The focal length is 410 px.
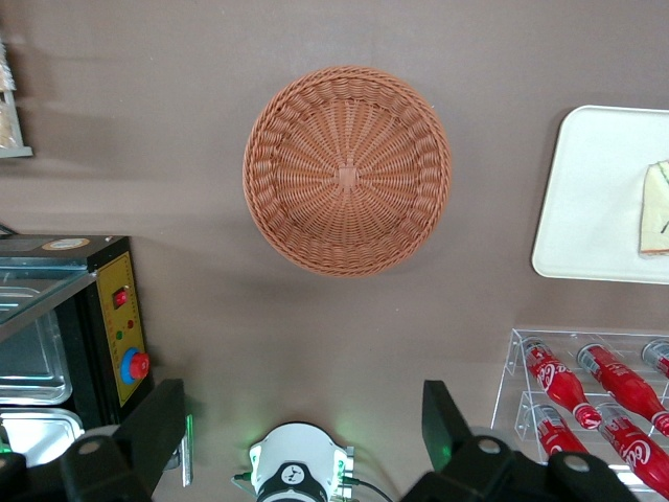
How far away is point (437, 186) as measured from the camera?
0.583m

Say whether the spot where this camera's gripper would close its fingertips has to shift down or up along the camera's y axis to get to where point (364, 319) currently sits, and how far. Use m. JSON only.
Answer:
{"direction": "down", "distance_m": 0.056}

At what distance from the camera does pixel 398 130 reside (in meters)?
0.590

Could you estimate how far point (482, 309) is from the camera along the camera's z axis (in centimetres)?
69.3

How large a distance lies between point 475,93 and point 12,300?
675 millimetres

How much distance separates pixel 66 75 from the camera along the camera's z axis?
0.586 m

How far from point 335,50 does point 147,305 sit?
51.4cm

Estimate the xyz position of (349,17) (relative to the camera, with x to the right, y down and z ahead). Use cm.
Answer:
(1.7, -33.0, 55.7)

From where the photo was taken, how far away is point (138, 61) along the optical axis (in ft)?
1.899

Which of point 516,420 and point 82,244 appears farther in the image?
point 516,420

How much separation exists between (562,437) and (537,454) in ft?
0.759

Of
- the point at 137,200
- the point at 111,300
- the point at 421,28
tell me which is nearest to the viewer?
the point at 421,28

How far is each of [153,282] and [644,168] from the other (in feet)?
2.636

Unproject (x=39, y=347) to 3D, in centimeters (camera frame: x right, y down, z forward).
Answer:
(-45.4, 13.9, 61.3)

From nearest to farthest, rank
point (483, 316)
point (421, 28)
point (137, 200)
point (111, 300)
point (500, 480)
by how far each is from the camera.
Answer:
point (500, 480) < point (421, 28) < point (111, 300) < point (137, 200) < point (483, 316)

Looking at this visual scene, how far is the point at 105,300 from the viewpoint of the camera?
585 millimetres

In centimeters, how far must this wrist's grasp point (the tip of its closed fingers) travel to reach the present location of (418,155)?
49.6

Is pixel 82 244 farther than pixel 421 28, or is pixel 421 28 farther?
pixel 82 244

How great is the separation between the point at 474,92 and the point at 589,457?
0.582 metres

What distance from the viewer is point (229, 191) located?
63.6 cm

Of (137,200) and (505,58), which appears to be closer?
(505,58)

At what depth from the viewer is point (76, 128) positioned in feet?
1.998

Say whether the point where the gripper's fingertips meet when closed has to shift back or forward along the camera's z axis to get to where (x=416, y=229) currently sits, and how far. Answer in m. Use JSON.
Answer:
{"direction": "forward", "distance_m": 0.444}

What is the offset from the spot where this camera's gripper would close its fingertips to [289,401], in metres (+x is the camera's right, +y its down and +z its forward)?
(-0.078, 0.218, 0.596)

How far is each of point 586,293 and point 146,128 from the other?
0.757m

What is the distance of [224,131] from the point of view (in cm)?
60.7

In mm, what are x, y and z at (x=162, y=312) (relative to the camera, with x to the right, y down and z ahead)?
(-304, 97, 704)
